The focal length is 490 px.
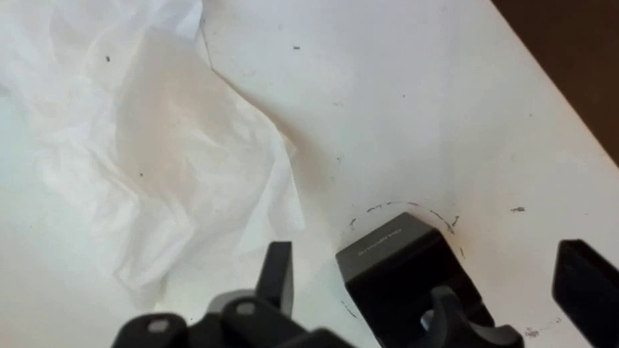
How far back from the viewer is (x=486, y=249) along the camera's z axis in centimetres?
26.7

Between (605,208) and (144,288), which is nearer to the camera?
(144,288)

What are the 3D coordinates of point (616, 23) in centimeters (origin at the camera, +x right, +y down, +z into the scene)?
(72.6, -35.5, 113.6)

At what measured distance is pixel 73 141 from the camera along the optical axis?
208 millimetres

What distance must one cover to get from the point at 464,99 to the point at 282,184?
0.110 metres

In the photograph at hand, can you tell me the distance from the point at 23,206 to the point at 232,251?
114 mm

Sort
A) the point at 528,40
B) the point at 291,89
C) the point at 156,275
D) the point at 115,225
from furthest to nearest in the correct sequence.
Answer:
the point at 528,40 → the point at 291,89 → the point at 156,275 → the point at 115,225

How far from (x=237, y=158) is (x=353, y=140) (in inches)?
2.48

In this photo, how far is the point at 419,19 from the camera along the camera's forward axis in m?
0.259

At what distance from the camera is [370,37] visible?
0.259m

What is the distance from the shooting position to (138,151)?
8.61 inches

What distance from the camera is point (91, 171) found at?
20.6 cm

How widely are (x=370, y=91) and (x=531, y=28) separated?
1.036 metres

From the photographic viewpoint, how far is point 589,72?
1.139 metres

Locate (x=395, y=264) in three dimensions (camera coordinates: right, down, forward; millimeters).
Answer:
(37, 38, 205)

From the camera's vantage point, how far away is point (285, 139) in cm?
25.2

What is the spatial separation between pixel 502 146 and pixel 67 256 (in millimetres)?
241

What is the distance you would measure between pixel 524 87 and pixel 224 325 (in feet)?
0.719

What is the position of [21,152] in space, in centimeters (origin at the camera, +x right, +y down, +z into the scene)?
(-14.8, -1.1, 26.1)

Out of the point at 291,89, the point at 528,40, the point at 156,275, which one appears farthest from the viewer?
the point at 528,40

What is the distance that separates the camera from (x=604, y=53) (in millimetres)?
1138

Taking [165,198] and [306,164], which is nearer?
[165,198]

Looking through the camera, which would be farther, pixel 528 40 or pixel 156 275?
pixel 528 40
